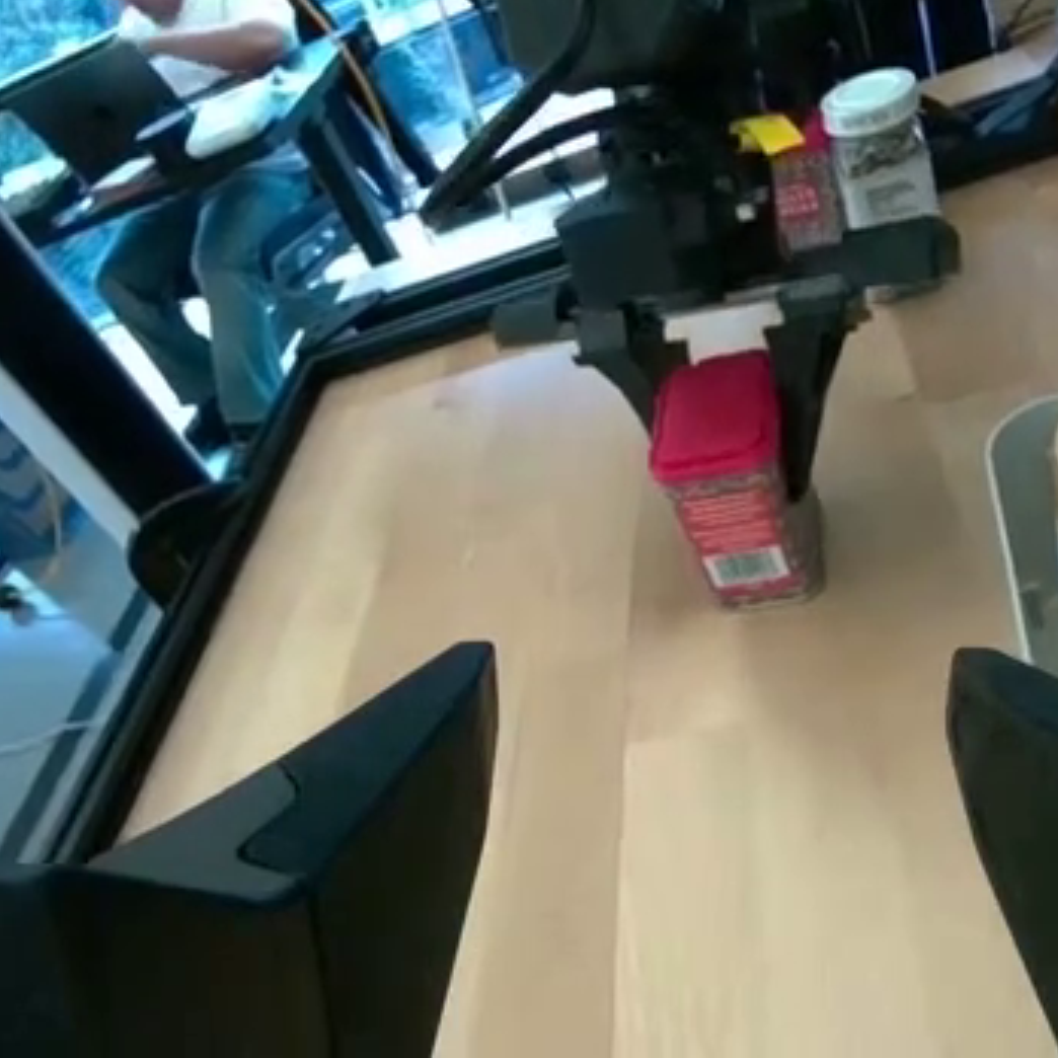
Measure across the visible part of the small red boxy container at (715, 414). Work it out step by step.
Real span ≈ 9.9 cm
Edge pixels: (694, 367), (773, 604)
Span in the image = √((773 − 694)² + (604 − 367)²) = 250 px
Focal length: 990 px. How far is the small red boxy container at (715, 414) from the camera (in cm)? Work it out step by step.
Depth = focal length × real span / span in the image = 990 × 9.9 / 250 = 39.2 cm
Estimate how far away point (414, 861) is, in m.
0.079
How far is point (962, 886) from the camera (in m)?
0.289
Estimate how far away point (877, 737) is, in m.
0.335
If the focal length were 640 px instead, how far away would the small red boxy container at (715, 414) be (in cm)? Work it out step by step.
Depth = focal length × real span / span in the image = 640 × 9.9 / 250 = 25.3 cm
